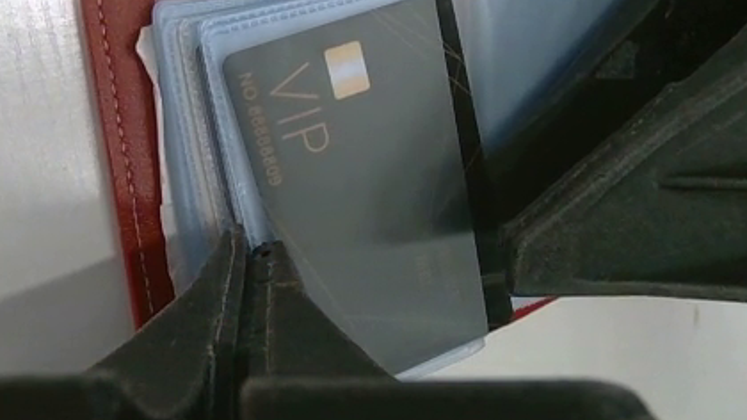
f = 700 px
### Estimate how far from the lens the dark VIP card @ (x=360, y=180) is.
Around 15.4 centimetres

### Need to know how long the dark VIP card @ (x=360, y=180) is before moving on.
Around 8.3 centimetres

